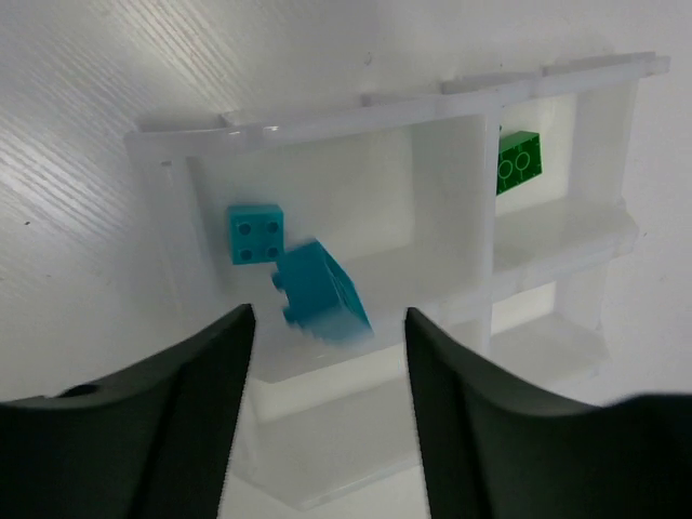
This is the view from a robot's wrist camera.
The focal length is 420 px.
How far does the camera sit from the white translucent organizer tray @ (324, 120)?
186 millimeters
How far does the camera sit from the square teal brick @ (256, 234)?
251 millimeters
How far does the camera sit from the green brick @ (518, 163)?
306 millimeters
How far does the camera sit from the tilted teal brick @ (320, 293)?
231 millimeters
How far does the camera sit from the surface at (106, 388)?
77 millimeters
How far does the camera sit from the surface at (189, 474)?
90 millimeters
